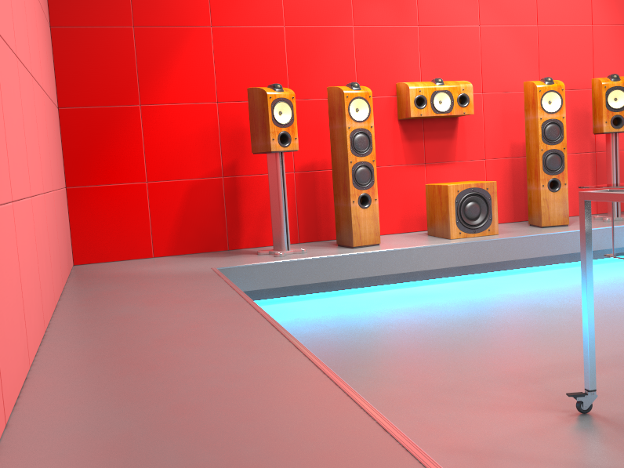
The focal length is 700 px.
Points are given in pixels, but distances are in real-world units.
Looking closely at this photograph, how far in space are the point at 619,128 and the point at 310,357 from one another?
3.81 m

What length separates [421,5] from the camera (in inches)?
197

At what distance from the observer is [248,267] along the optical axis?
4006mm

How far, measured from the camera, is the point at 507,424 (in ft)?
6.75

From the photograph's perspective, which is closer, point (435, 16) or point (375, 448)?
point (375, 448)

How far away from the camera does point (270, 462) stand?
1.33 m

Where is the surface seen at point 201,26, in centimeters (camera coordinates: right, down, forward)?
(-73, -137, 460)

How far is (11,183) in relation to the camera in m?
2.06

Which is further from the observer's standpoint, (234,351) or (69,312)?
(69,312)

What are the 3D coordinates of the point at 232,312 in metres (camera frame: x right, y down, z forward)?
(-0.31, 0.31, 2.72)

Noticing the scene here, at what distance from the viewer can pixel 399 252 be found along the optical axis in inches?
168

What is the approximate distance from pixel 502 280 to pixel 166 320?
95.8 inches

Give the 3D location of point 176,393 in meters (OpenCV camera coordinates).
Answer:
(-0.34, 0.40, 1.78)

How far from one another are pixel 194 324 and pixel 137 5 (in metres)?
2.73

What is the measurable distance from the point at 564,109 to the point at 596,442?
11.1ft

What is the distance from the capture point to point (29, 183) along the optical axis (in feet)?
8.25

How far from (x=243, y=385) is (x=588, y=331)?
1.04 m

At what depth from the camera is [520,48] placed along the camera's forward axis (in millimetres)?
5260

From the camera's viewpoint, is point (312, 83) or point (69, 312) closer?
point (69, 312)

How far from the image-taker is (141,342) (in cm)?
233

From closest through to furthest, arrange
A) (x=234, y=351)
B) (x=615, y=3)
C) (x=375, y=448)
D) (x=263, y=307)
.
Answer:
1. (x=375, y=448)
2. (x=234, y=351)
3. (x=263, y=307)
4. (x=615, y=3)

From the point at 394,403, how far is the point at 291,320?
1.39 metres

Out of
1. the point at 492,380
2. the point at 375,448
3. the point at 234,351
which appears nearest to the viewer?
the point at 375,448
